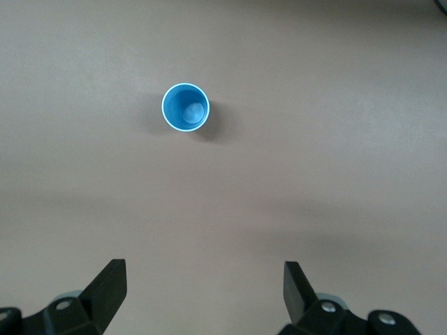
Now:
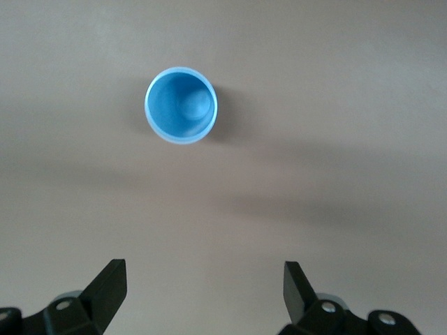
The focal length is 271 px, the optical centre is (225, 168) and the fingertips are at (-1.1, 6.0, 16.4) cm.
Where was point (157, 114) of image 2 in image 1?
[168, 114]
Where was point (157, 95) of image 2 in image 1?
[169, 102]
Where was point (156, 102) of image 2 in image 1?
[168, 106]
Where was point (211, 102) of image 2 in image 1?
[204, 110]
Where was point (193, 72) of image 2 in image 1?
[195, 87]
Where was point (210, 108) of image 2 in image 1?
[204, 114]
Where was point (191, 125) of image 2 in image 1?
[190, 126]
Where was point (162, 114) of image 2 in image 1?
[171, 115]
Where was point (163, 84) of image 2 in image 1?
[173, 94]
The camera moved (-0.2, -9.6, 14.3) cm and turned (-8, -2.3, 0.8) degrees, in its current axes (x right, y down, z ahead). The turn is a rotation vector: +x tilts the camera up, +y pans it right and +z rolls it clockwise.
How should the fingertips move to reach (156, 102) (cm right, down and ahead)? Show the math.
Same point in image 1: (168, 106)
Lens distortion: small
Without the rotation = (168, 106) rotated by (8, 2.3, -0.8) degrees = (176, 66)
Shift in y = 66 − 102 = -36 px
Pixels from centre = 66 − 168 = -102 px
Depth = (focal length × move down − pixels from centre × move ahead) ÷ shift = (271 × (-9.6) − (-102) × 14.3) ÷ (-36) = (-2601.6 − (-1458.6)) ÷ (-36) = -1143 ÷ (-36) = 31.8 cm
Right of the camera = (x − centre x) × depth ÷ focal length = (156 − 225) × 31.8 ÷ 271 = -8.1 cm
Down from the camera = (y − centre y) × depth ÷ focal length = (102 − 168) × 31.8 ÷ 271 = -7.7 cm
Offset = (right, down, depth) − fingertips = (-8.1, -7.7, 31.8) − (-1.1, 6.0, 16.4) = (-7.0, -13.7, 15.4) cm
Between the fingers? no
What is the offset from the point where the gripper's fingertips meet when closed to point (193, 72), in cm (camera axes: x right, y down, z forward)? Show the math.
Same point in image 1: (195, 87)
Lens distortion: small
Without the rotation = (195, 87) rotated by (8, 2.3, -0.8) degrees = (203, 44)
Shift in y = 44 − 72 = -28 px
Pixels from centre = 44 − 168 = -124 px
Depth = (focal length × move down − pixels from centre × move ahead) ÷ shift = (271 × (-9.6) − (-124) × 14.3) ÷ (-28) = (-2601.6 − (-1773.2)) ÷ (-28) = -828.4 ÷ (-28) = 29.6 cm
Right of the camera = (x − centre x) × depth ÷ focal length = (193 − 225) × 29.6 ÷ 271 = -3.5 cm
Down from the camera = (y − centre y) × depth ÷ focal length = (72 − 168) × 29.6 ÷ 271 = -10.5 cm
Offset = (right, down, depth) − fingertips = (-3.5, -10.5, 29.6) − (-1.1, 6.0, 16.4) = (-2.4, -16.5, 13.2) cm
Between the fingers? no
